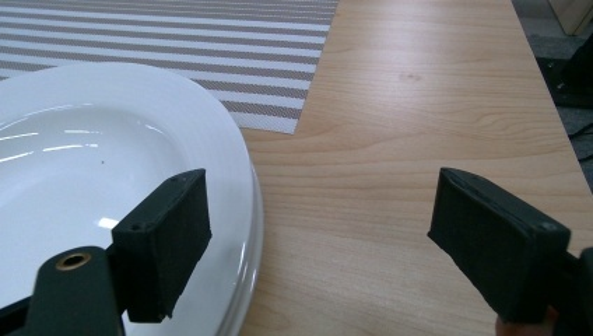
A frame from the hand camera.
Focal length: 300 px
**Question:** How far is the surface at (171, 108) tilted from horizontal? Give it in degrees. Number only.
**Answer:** 14

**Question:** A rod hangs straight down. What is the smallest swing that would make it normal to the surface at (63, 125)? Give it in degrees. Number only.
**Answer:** 43

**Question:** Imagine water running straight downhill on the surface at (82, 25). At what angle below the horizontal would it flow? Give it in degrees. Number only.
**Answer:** 0

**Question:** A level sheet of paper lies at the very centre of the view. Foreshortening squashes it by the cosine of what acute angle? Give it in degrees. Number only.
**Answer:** 37

